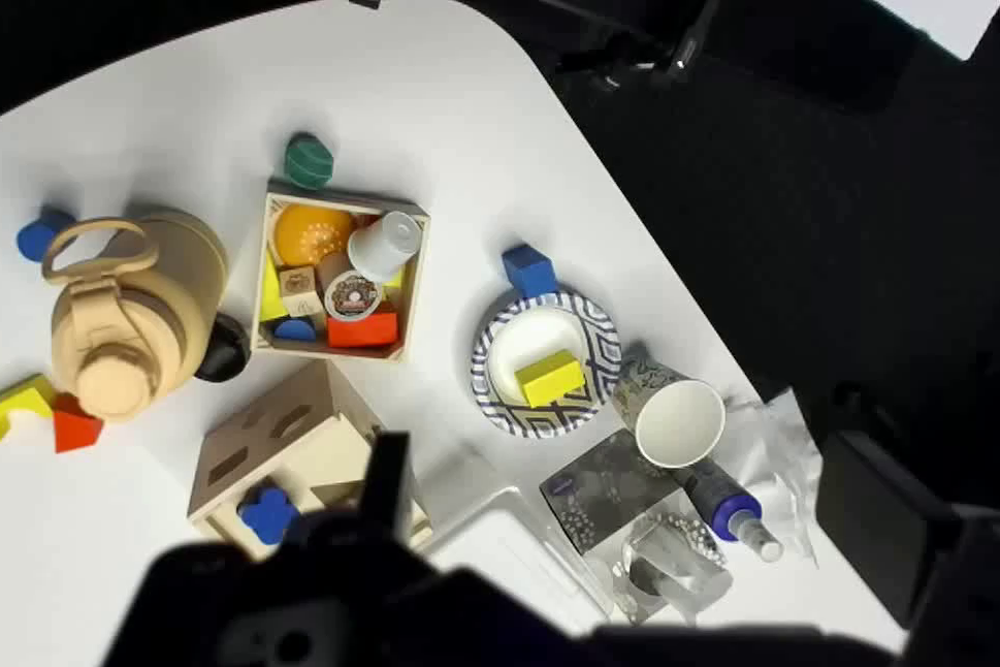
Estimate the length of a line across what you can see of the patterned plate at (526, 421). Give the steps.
Physical span: about 15.7 cm
Opposite edges: (470, 383), (620, 349)
Apparent span = sqrt((620 - 470)^2 + (383 - 349)^2) = 154 px
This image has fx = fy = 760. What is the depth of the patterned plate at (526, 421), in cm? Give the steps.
Depth = focal length * physical span / apparent span = 760 * 15.7 / 154 = 77.5 cm
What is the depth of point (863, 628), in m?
1.007
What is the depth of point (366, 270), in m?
0.607
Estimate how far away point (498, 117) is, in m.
0.660
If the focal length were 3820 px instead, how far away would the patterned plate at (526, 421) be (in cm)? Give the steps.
Depth = focal length * physical span / apparent span = 3820 * 15.7 / 154 = 389.4 cm
